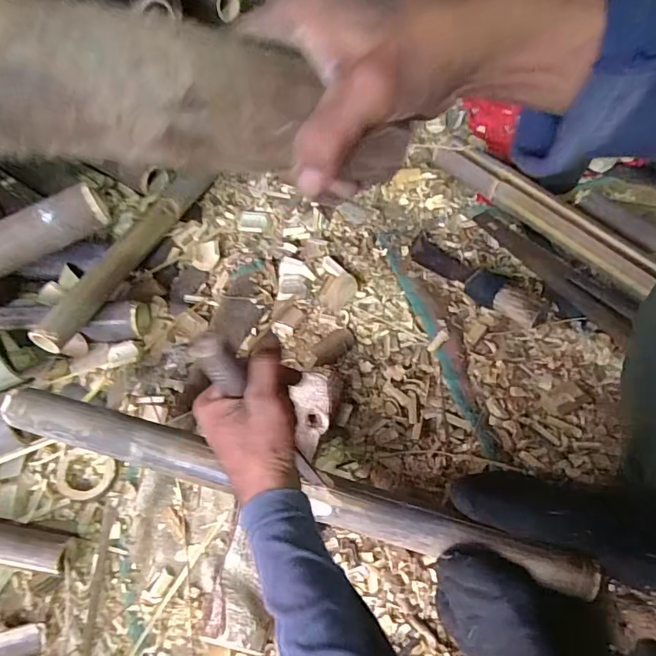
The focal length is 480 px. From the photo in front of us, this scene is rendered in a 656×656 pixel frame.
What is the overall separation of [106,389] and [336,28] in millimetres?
563

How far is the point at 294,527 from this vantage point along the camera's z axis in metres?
0.311

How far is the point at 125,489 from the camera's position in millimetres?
581

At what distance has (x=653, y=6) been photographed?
27.8cm

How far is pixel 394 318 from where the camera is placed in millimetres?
717

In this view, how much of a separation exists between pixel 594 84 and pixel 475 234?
0.529 meters

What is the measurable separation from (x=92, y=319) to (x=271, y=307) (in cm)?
25.2

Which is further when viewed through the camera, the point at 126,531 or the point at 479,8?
the point at 126,531

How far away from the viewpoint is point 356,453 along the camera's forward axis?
60.2 centimetres

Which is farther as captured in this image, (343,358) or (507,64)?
(343,358)

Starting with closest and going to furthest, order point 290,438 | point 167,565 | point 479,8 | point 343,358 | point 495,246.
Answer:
point 479,8 < point 290,438 < point 167,565 < point 343,358 < point 495,246

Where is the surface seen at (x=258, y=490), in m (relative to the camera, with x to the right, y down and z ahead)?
(-0.049, 0.115, 0.324)

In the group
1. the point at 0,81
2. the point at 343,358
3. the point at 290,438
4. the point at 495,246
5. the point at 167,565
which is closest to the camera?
the point at 0,81

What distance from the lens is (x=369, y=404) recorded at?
25.49 inches

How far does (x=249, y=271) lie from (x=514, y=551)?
0.539m

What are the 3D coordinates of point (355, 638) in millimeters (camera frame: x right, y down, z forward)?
(16, 189, 272)

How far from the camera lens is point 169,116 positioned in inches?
9.06

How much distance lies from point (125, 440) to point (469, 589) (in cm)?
39.1

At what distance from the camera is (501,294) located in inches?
27.23

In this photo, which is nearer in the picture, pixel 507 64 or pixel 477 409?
pixel 507 64

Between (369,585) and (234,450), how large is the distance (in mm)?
283

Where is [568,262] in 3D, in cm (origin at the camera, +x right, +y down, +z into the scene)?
(35.9, -9.0, 75.5)

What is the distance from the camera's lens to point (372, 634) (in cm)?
29.4
